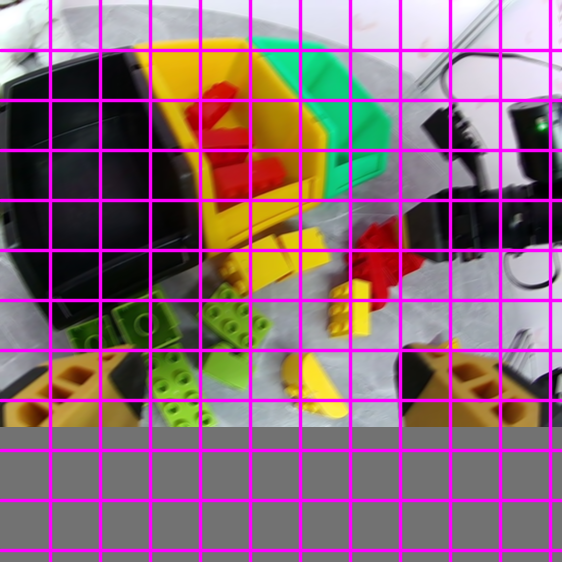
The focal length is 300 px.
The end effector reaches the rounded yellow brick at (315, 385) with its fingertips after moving 29 millimeters right, 107 millimeters down and 53 millimeters forward.
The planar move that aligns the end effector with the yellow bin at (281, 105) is 7 millimeters right and 60 millimeters up.
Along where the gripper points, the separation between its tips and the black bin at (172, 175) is 106 millimeters.
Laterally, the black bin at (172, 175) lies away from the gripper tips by 62 millimeters left.
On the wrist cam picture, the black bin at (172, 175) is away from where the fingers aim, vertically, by 30 millimeters up.
